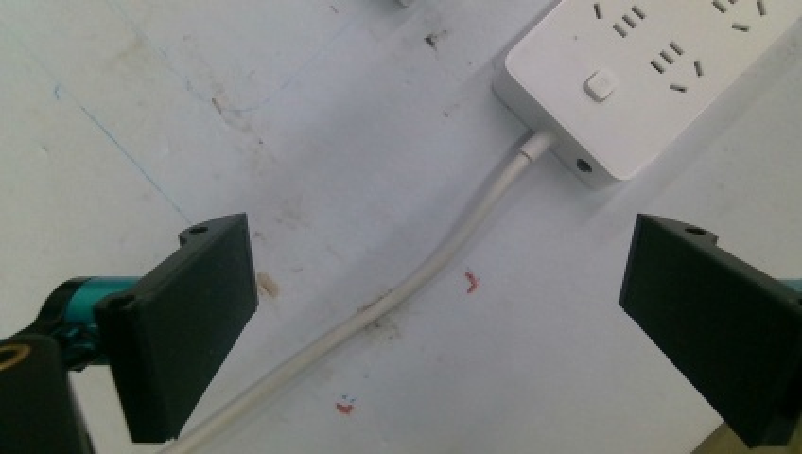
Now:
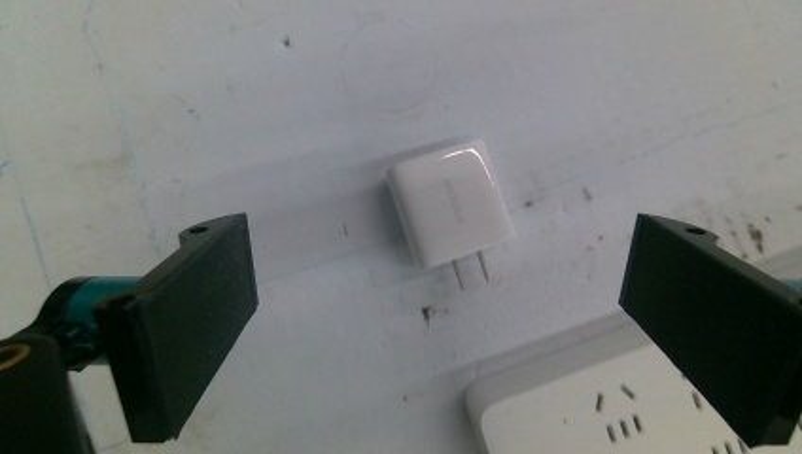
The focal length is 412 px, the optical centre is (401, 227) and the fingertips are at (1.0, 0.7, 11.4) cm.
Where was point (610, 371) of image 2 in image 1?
out of view
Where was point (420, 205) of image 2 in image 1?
out of view
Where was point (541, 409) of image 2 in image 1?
[552, 37]
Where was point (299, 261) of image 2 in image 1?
[311, 50]
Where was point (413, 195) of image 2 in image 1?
out of view
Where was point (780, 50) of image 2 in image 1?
out of view
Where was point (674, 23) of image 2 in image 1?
out of view
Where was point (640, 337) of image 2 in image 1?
out of view
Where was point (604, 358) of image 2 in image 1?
out of view
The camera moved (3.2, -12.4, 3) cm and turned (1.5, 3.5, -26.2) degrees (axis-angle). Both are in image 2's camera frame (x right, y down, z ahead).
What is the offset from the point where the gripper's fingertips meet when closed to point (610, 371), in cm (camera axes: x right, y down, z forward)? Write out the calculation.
Same point in image 1: out of view, so can't triangulate
Estimated depth ≈ 17.6 cm
Right of the camera = (x − centre x) × depth / focal length = (610 − 401) × 17.6 / 412 = 8.9 cm
Down from the camera = (y − centre y) × depth / focal length = (371 − 227) × 17.6 / 412 = 6.2 cm
Offset = (right, down, depth) − fingertips = (8.9, 6.2, 17.6) − (1.0, 0.7, 11.4) = (7.9, 5.5, 6.2) cm
Between the fingers? no
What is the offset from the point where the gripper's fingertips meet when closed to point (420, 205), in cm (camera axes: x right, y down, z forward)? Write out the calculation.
Same point in image 1: out of view, so can't triangulate
Estimated depth ≈ 17.7 cm
Right of the camera = (x − centre x) × depth / focal length = (420 − 401) × 17.7 / 412 = 0.8 cm
Down from the camera = (y − centre y) × depth / focal length = (205 − 227) × 17.7 / 412 = -0.9 cm
Offset = (right, down, depth) − fingertips = (0.8, -0.9, 17.7) − (1.0, 0.7, 11.4) = (-0.2, -1.6, 6.3) cm
Between the fingers? no
